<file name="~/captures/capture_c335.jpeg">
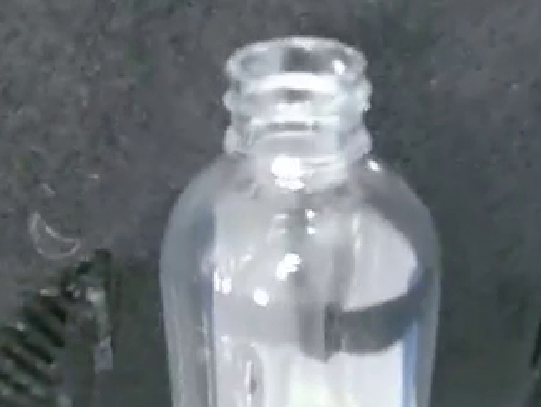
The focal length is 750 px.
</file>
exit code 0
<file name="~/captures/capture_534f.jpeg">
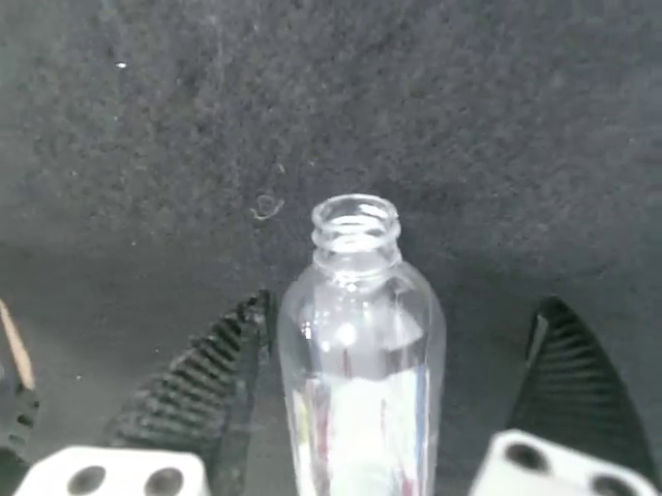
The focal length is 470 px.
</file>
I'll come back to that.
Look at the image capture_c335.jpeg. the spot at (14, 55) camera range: 11.2 centimeters.
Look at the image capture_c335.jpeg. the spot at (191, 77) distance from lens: 11.9 centimeters.
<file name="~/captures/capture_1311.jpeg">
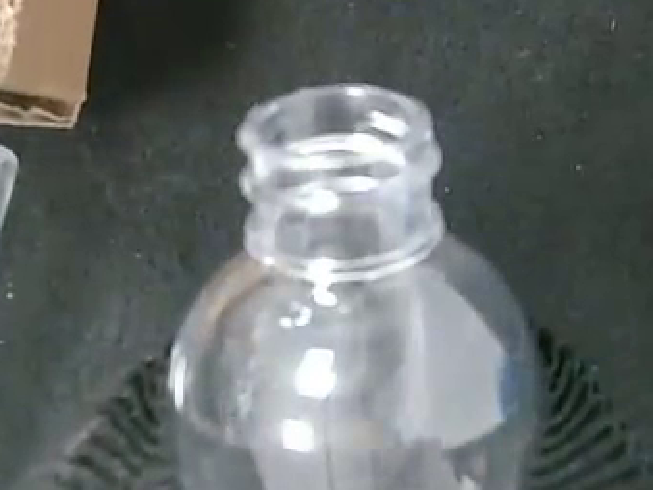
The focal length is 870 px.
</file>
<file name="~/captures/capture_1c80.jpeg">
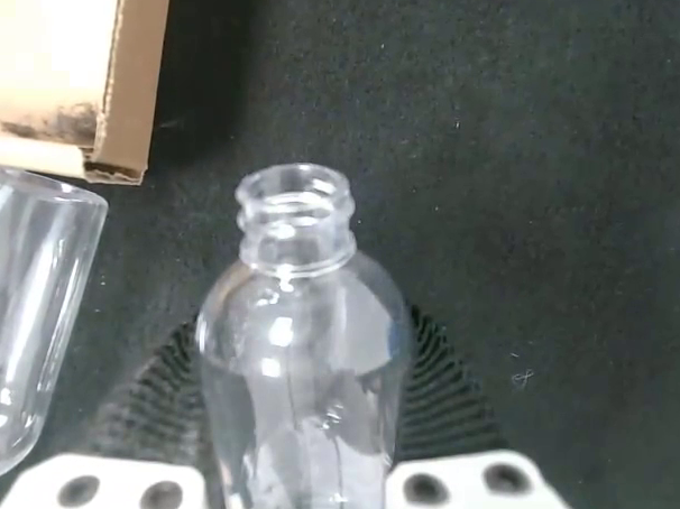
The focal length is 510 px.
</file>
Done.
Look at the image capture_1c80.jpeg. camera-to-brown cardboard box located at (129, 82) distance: 13.8 centimeters.
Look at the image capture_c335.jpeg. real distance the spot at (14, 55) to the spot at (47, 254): 3.6 centimeters.
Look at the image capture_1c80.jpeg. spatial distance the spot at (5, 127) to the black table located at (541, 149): 17.8 centimeters.
